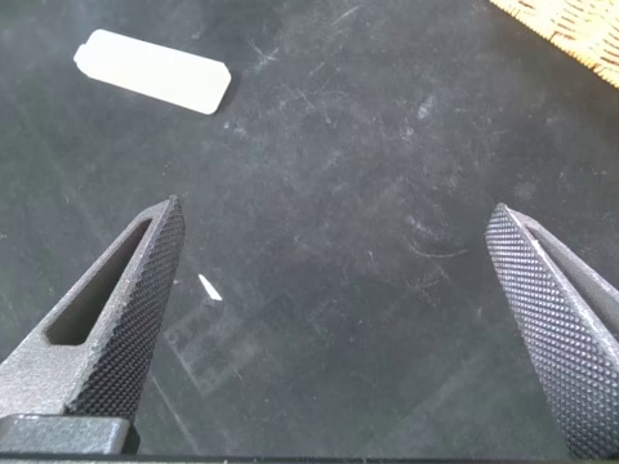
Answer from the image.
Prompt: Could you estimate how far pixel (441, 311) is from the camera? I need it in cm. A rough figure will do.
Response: 24 cm

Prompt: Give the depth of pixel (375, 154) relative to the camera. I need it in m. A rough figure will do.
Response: 0.27 m

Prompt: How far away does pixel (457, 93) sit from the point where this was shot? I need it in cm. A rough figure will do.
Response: 27 cm

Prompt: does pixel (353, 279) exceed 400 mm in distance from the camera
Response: No

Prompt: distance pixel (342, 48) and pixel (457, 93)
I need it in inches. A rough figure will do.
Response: 3 in

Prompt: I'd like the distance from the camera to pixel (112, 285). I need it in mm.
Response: 99 mm

